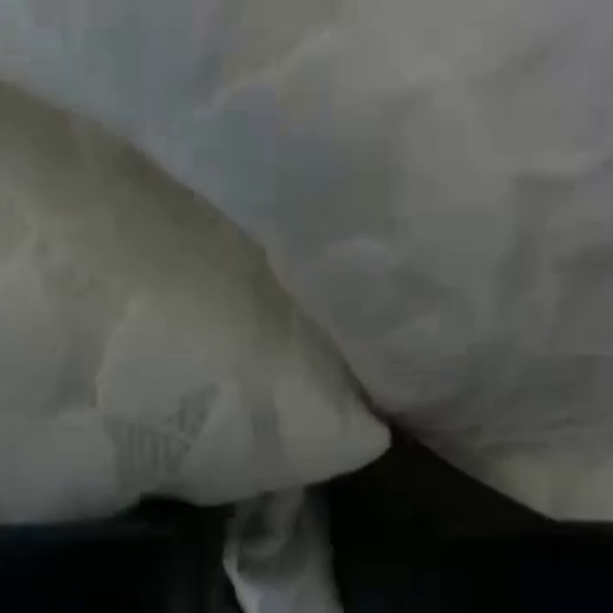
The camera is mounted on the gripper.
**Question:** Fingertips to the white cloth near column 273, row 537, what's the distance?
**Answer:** Close to 32 mm.

